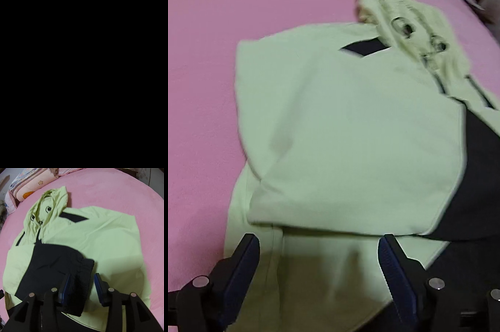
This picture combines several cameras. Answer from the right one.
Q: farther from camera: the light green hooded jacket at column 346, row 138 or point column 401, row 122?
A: point column 401, row 122
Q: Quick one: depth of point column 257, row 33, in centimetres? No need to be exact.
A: around 21 centimetres
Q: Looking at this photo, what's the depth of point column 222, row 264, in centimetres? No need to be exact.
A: around 8 centimetres
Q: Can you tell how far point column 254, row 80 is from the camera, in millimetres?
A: around 167 millimetres
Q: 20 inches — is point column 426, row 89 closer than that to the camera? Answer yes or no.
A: yes
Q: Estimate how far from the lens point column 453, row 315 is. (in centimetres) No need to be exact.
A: around 5 centimetres
